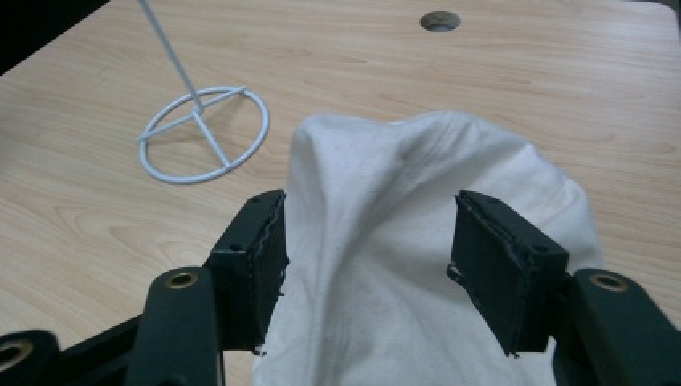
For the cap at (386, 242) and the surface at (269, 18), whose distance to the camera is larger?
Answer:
the surface at (269, 18)
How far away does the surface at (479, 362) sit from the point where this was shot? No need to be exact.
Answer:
about 19 centimeters
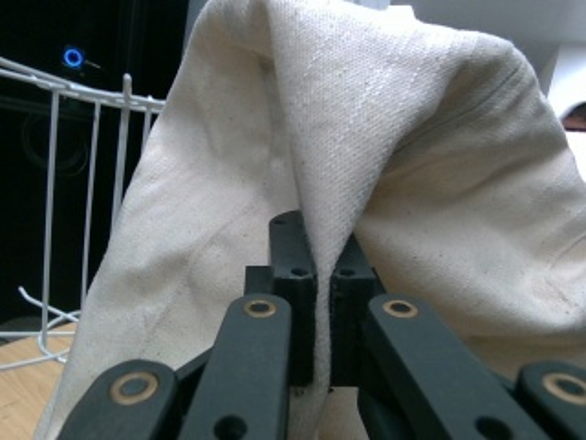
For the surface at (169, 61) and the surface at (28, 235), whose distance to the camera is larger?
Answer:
the surface at (169, 61)
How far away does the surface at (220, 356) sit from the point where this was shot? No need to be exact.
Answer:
about 6 centimeters
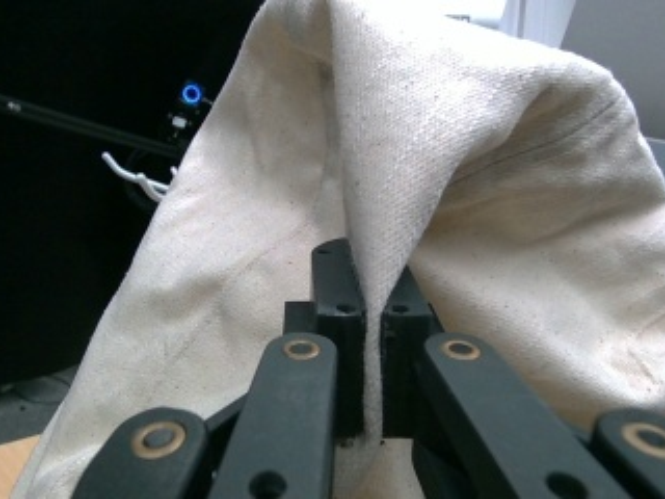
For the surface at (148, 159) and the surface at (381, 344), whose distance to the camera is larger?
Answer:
the surface at (148, 159)
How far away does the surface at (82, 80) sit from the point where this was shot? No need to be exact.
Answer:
about 122 centimeters
